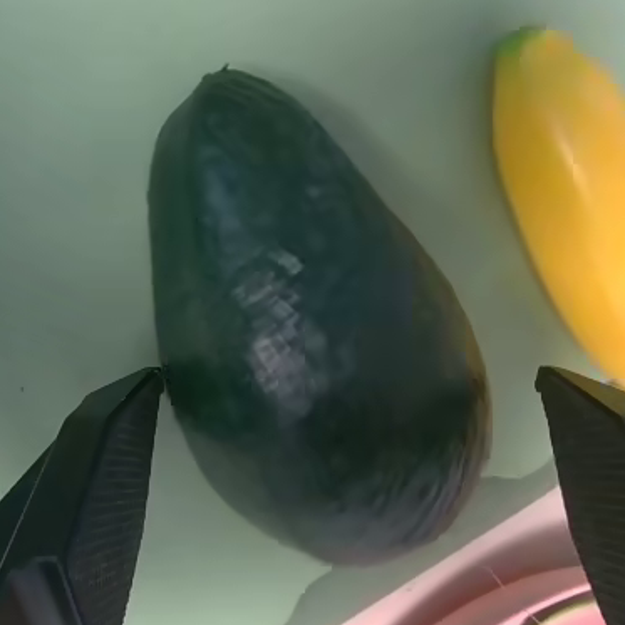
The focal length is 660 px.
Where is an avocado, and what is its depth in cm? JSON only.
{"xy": [305, 392], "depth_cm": 10.5}
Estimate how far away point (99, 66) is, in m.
0.124
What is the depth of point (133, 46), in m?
0.125
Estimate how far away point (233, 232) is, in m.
0.108
